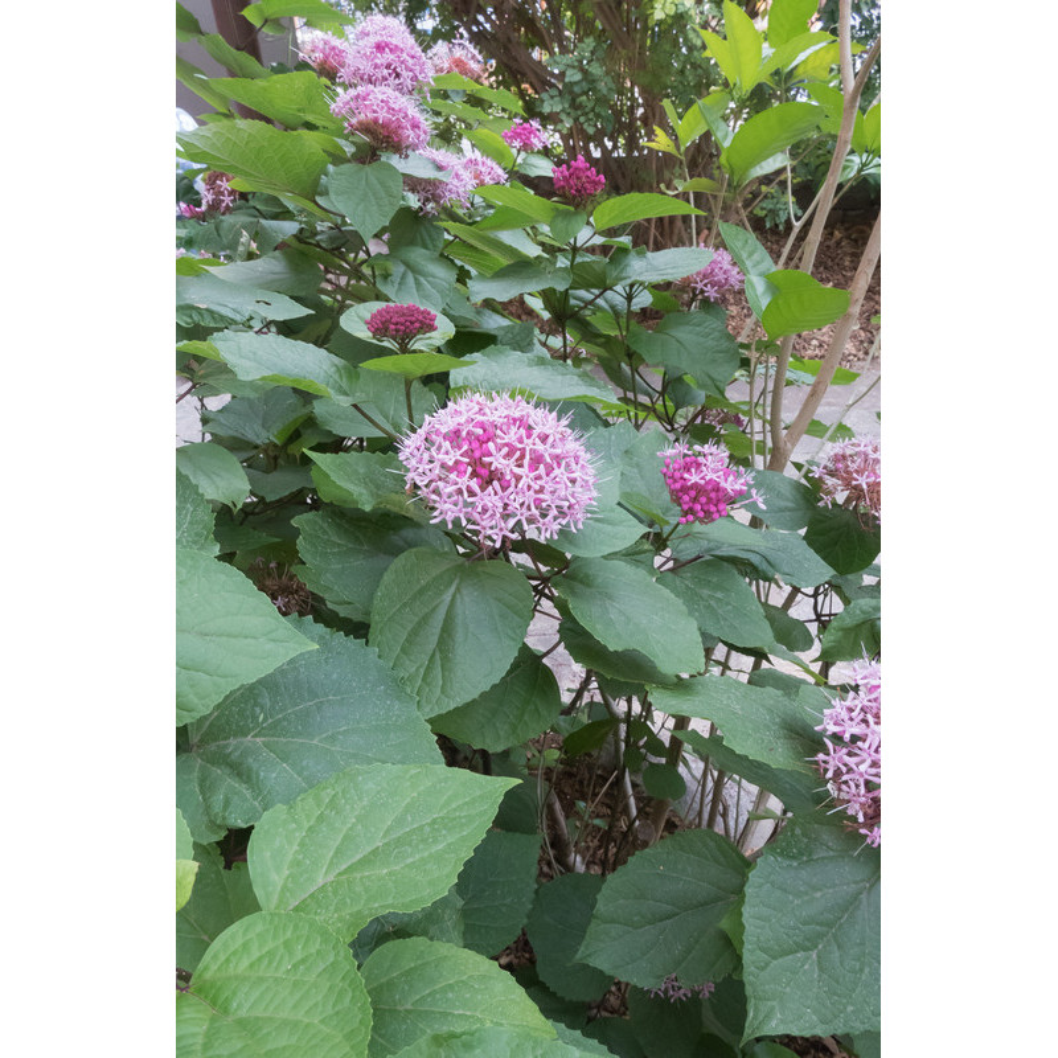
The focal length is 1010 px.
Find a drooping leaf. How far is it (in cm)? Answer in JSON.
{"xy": [372, 841], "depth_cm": 46.9}
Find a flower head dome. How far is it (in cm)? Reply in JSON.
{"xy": [499, 470], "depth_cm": 62.4}
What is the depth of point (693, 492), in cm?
77.9
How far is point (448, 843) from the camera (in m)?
0.471
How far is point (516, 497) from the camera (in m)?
0.616
